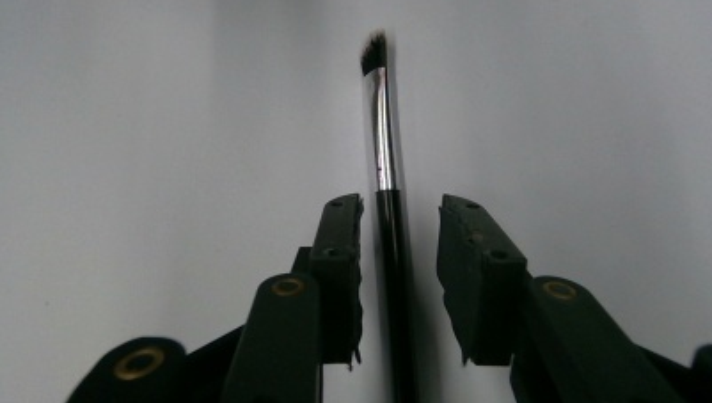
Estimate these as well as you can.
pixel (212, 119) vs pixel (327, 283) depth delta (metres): 0.062
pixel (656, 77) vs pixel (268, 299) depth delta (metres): 0.058
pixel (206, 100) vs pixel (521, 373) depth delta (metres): 0.069
